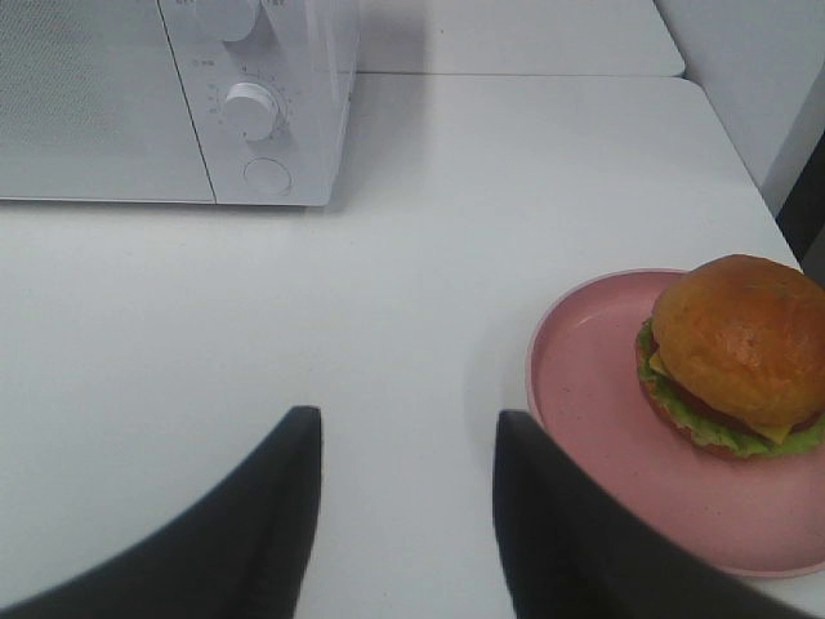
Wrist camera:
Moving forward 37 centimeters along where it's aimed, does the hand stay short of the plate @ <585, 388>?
No.

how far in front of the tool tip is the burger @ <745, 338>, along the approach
About 19.9 centimeters.

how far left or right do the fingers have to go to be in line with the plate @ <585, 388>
11.7 centimeters right.

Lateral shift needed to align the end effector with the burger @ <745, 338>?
17.5 centimeters right.

